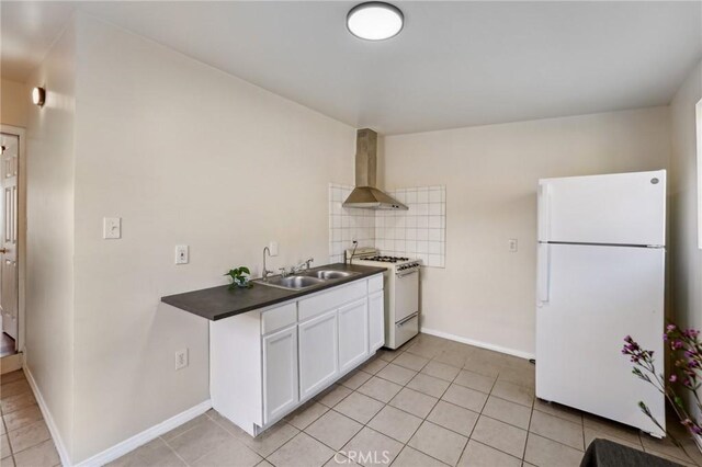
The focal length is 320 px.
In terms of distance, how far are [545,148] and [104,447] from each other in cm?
398

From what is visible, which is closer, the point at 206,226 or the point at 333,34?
the point at 333,34

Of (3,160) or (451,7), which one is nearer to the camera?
(451,7)

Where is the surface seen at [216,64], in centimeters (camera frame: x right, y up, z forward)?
(-90, 114, 217)

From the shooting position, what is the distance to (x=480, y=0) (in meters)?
1.49

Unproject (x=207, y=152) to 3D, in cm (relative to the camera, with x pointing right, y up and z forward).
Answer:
(-98, 55, 220)

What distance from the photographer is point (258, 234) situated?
2.54 meters

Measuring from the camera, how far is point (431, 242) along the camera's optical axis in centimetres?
366

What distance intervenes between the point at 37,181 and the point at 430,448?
10.3 ft

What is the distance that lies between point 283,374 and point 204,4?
209cm

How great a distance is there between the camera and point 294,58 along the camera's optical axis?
6.75 ft

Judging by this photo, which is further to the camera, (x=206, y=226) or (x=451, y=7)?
(x=206, y=226)

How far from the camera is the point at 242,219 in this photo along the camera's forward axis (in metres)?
2.42

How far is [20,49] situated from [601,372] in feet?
14.0

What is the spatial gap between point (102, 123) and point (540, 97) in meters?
3.01

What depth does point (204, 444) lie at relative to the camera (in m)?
1.92

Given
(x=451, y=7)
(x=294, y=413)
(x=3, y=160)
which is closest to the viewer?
(x=451, y=7)

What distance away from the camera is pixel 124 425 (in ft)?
6.06

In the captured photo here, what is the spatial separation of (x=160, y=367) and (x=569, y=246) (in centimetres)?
279

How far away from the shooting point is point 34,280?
2.39m

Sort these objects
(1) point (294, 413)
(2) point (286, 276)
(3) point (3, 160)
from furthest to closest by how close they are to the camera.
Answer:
1. (3) point (3, 160)
2. (2) point (286, 276)
3. (1) point (294, 413)

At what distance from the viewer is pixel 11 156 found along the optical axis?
9.66 feet

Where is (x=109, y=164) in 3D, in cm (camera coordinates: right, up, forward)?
(-133, 38, 177)
